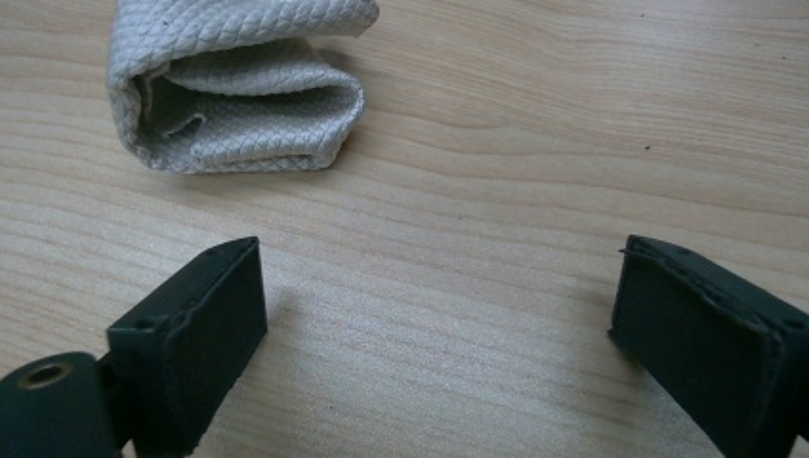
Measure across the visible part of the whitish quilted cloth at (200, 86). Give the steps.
Real span ≈ 6.0 cm
Opposite edges: (107, 86), (361, 86)
Span in the image = 361 - 107 = 254 px
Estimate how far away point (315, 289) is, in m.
0.10
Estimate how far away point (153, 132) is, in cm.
11.1
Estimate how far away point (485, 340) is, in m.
0.10
